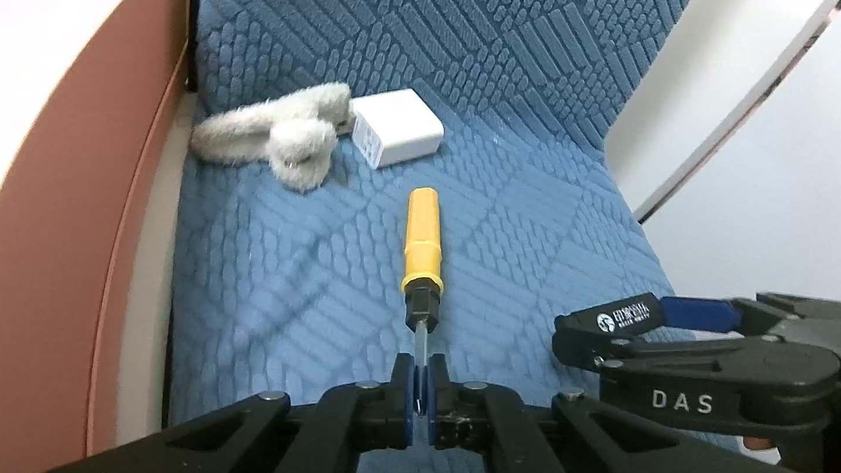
Please work out how wide the charger is. Answer: 2.4 in
how far away is the charger at <393, 126> from the yellow-handled screwdriver at <423, 284> Answer: 5.7 in
Tell me the distance from the viewpoint to the yellow-handled screwdriver. Answer: 7.5 in
